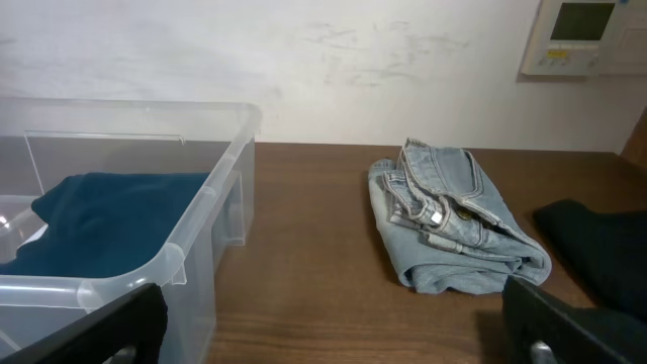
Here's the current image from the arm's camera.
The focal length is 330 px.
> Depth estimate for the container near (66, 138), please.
approx. 39.4 centimeters
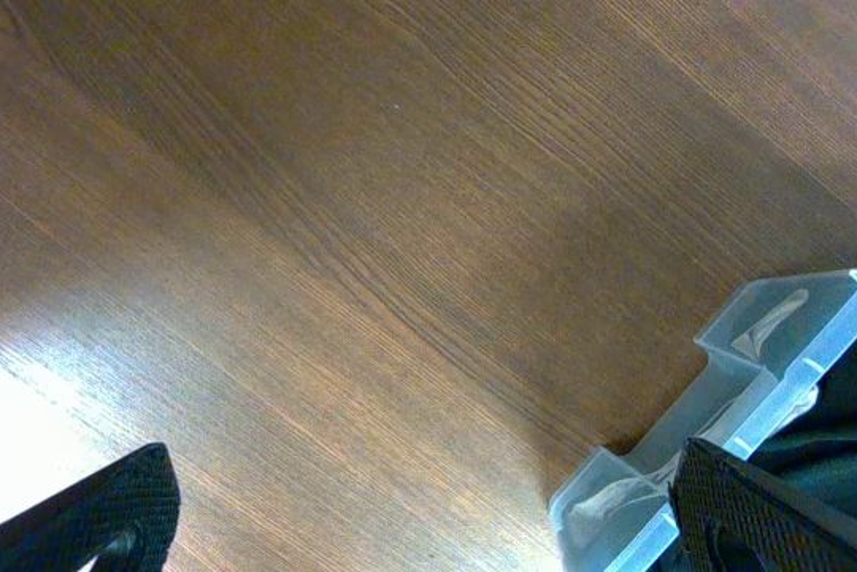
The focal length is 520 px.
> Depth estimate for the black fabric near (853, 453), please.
approx. 36.7 centimeters
